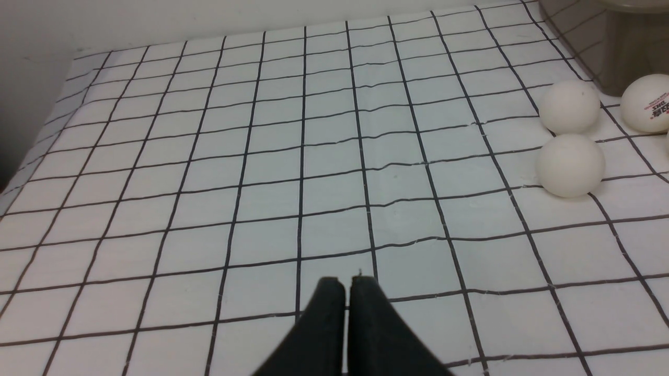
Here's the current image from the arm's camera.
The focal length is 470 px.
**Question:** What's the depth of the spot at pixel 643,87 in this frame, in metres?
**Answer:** 0.304

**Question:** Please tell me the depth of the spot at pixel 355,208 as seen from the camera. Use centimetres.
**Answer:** 30.6

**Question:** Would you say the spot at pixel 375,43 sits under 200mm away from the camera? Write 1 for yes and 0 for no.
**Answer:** 0

